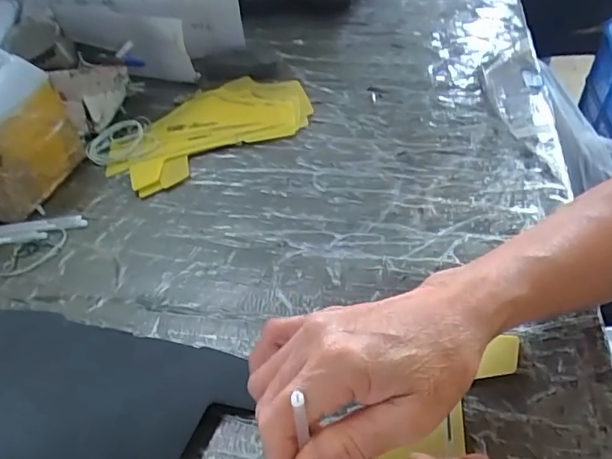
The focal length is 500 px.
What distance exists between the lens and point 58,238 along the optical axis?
437mm

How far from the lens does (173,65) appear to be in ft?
1.877

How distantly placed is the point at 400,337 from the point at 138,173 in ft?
1.112

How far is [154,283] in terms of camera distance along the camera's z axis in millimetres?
397

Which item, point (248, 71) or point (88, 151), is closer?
point (88, 151)

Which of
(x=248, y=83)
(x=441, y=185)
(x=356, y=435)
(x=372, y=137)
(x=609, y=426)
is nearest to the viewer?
(x=356, y=435)

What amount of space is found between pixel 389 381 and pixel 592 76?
1.049 meters

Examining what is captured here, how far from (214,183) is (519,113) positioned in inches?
12.28

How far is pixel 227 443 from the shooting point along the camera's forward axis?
306 millimetres

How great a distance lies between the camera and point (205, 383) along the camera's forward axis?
1.037ft

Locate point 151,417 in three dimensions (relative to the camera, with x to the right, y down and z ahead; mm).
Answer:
(-91, 111, 297)

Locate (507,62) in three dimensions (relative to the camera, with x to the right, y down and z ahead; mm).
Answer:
(230, -190, 574)

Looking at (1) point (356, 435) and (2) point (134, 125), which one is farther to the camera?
(2) point (134, 125)

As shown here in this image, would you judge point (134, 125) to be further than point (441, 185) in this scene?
Yes

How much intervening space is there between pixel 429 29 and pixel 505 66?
137 millimetres

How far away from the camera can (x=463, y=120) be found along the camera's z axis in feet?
1.660

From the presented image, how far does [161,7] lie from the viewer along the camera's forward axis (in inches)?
22.51

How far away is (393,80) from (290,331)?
0.387 m

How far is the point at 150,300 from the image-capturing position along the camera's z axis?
1.263 feet

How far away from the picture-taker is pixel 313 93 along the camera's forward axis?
56.8cm

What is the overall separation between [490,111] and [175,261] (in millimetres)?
346

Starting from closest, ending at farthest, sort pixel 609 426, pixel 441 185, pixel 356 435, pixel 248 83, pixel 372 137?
pixel 356 435 → pixel 609 426 → pixel 441 185 → pixel 372 137 → pixel 248 83

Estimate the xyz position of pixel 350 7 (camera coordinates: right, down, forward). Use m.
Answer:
(0.062, -0.307, 0.698)
